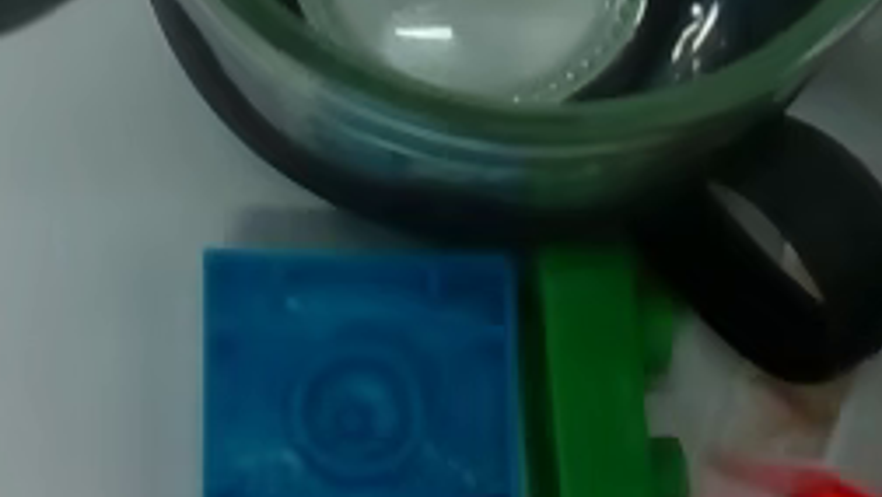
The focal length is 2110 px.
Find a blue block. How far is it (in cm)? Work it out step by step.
Location: (362, 372)
Edges: (208, 413), (519, 413)
Apparent size = 519 - 208 = 311 px
Real size ~ 3.1 cm
Distance = focal length * real size / apparent size = 2110 * 3.1 / 311 = 21.0 cm
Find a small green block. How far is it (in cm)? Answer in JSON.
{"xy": [610, 488], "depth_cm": 21.0}
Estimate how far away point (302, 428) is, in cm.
21.2
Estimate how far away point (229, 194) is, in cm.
23.0
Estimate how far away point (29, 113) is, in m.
0.23
